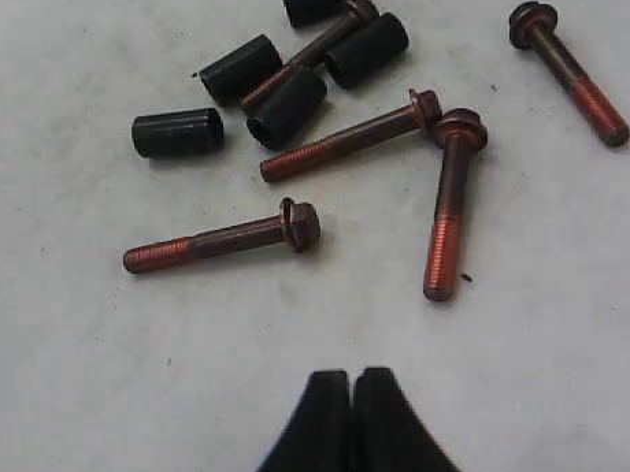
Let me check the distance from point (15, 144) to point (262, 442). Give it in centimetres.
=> 19.7 cm
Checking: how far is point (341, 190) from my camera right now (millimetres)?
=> 249 mm
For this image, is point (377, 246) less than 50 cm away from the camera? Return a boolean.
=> true
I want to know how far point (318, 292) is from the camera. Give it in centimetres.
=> 22.6 cm
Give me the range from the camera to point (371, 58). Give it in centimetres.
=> 27.7 cm
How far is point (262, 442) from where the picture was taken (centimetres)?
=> 20.0 cm
